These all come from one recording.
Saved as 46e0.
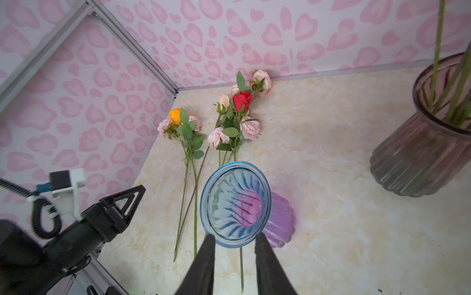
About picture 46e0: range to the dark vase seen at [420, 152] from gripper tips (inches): 11.0
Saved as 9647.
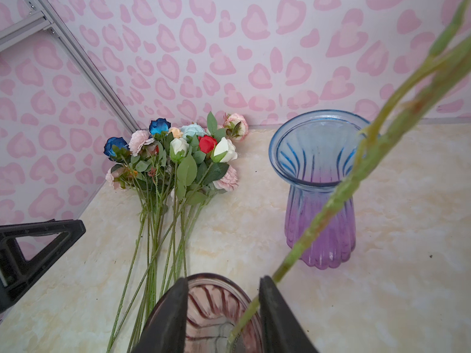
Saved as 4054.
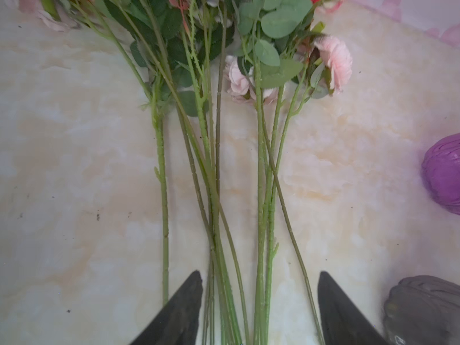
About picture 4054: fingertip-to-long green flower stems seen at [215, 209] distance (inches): 4.2
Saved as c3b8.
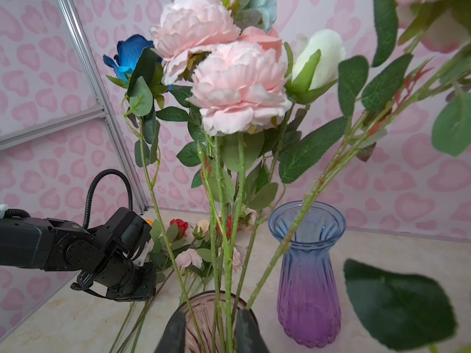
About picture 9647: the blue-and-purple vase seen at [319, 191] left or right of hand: right
